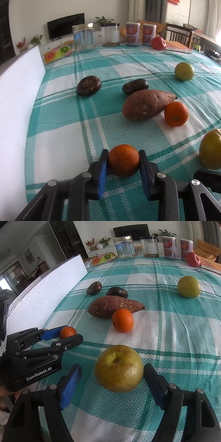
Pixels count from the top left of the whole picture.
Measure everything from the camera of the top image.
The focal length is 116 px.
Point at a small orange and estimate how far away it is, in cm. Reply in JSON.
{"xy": [123, 160], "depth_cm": 9.8}
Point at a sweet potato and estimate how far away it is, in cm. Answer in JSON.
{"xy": [146, 104], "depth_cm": 13.3}
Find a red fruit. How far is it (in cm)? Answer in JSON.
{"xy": [158, 43], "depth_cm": 38.4}
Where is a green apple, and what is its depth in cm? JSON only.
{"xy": [184, 71], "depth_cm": 21.9}
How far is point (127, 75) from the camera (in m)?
0.242
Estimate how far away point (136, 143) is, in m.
0.137
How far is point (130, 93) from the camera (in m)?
0.171
